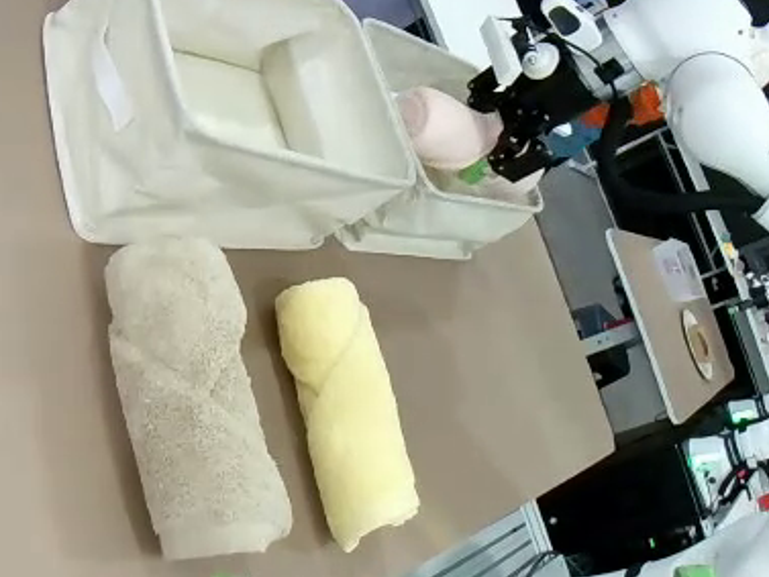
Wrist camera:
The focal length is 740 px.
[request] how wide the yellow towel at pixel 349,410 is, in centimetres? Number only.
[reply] 7.6
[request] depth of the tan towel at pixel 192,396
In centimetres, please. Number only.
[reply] 42.8
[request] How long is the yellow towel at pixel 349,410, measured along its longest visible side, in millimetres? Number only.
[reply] 205
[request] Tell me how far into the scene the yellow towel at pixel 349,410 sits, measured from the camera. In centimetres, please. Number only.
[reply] 58.0
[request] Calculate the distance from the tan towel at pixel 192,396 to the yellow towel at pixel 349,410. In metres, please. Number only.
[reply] 0.170
